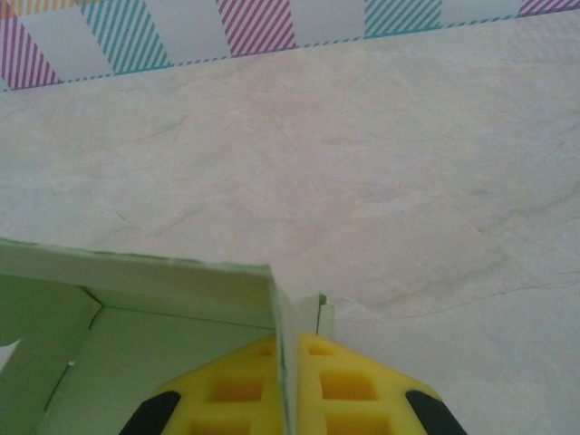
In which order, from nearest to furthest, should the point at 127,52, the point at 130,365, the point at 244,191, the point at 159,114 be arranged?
the point at 130,365, the point at 244,191, the point at 159,114, the point at 127,52

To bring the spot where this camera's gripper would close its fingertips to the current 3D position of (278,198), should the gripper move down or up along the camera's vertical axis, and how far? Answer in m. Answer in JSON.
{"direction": "up", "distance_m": 0.051}

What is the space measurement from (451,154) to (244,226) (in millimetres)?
168

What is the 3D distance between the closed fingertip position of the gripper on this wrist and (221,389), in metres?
0.026

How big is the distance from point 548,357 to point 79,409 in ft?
0.784

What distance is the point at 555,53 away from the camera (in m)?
0.333

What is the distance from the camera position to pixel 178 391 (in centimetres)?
6.5

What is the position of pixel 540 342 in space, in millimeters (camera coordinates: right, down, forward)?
(130, 63, 180)

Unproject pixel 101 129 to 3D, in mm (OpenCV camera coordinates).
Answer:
(-204, -99, 391)

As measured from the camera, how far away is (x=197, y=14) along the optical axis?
436 mm

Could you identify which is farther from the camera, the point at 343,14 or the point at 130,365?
the point at 343,14

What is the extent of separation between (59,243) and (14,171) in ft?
0.472

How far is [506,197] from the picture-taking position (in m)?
0.240

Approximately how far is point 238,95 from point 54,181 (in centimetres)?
20.3

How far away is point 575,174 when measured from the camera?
0.794 ft

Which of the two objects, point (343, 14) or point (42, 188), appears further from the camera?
point (343, 14)

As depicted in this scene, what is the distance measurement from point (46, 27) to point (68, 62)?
0.047m

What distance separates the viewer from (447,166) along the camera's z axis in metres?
0.267

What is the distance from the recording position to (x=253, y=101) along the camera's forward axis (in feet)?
1.218

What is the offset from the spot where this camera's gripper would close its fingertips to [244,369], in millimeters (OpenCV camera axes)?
(-10, -4, -20)

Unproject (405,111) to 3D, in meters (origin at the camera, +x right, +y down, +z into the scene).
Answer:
(0.107, -0.096, 0.317)

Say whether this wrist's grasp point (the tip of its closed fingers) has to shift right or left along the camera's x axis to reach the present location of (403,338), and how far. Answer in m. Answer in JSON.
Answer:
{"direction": "right", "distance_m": 0.063}

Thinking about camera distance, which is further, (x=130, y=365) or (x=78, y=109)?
(x=78, y=109)

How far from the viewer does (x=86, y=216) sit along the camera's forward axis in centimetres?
30.2

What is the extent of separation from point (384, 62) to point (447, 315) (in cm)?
28.4

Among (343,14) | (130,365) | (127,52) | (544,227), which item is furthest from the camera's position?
(127,52)

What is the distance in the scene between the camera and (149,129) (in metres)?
0.373
